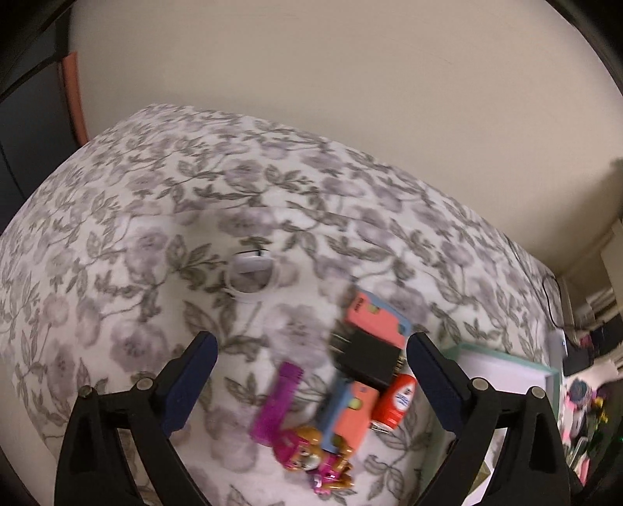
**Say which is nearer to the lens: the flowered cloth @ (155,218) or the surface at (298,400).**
the surface at (298,400)

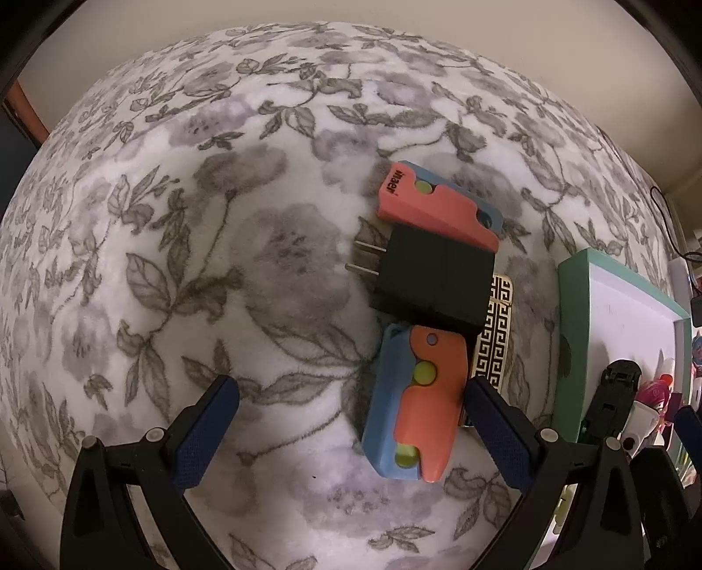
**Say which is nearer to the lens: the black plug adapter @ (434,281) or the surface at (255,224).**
the black plug adapter @ (434,281)

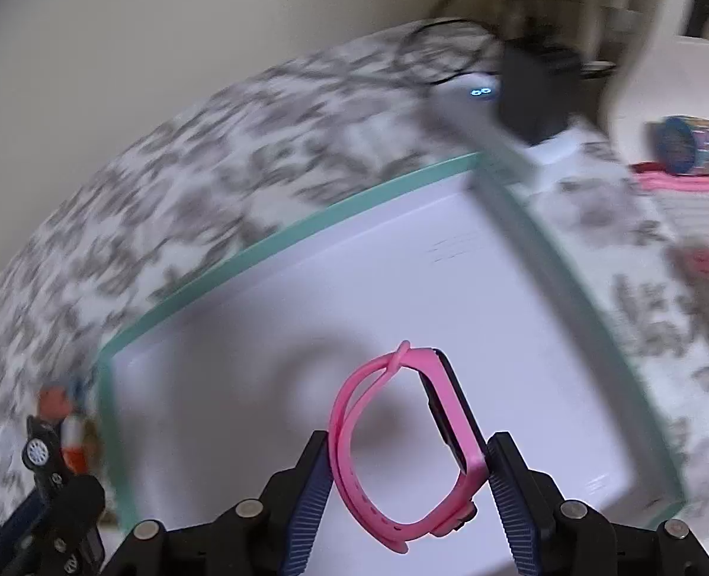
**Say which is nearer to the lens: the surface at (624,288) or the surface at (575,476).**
the surface at (575,476)

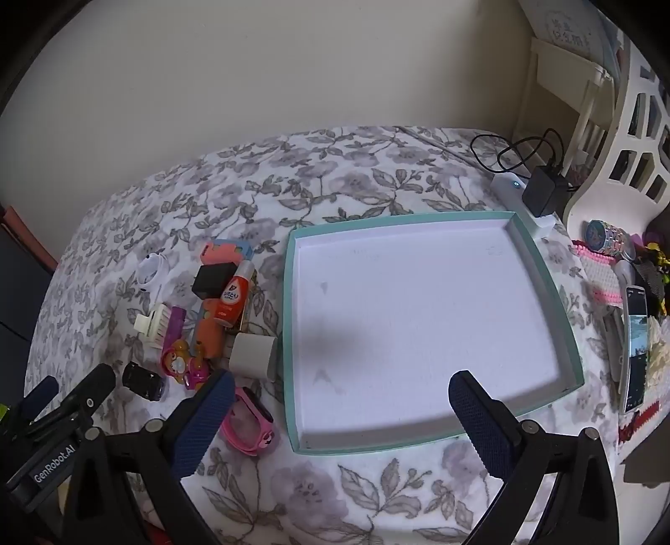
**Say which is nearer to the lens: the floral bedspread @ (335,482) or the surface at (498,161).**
the floral bedspread @ (335,482)

